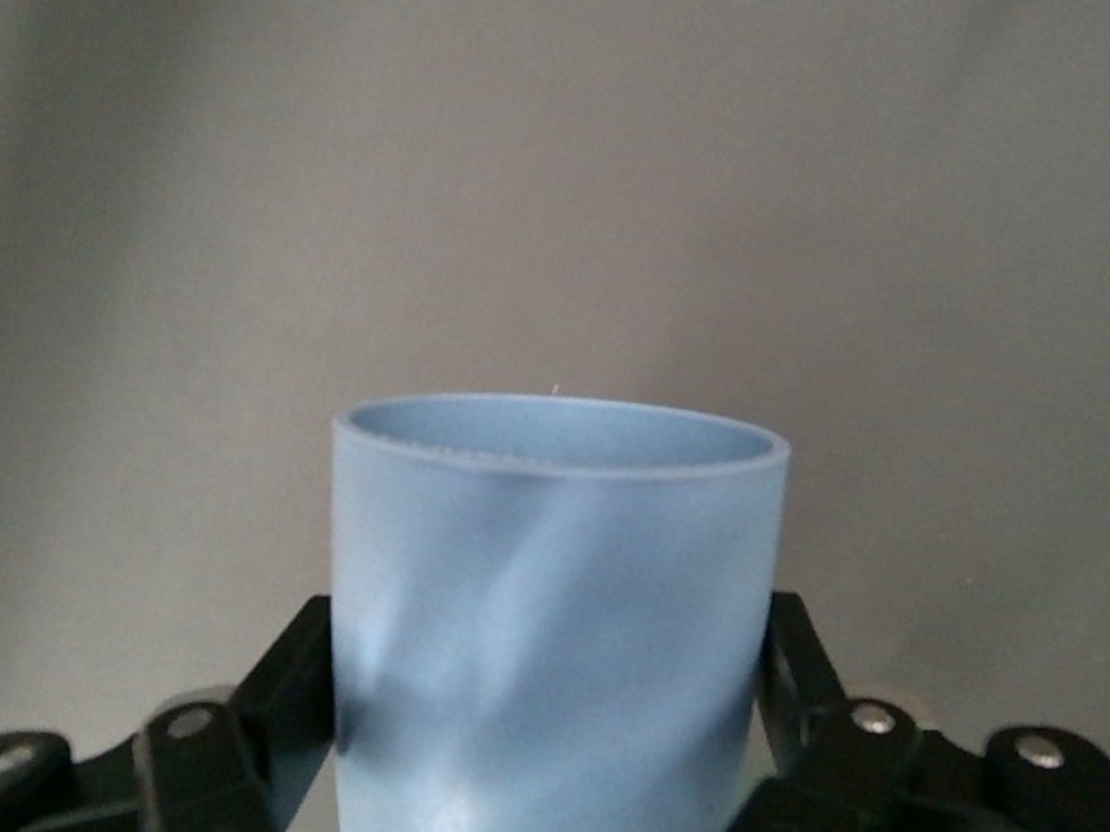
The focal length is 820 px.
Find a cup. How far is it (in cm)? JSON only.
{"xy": [555, 563], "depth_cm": 10.6}
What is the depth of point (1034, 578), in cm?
61.8
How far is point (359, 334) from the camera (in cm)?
56.7
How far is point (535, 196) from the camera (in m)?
0.516
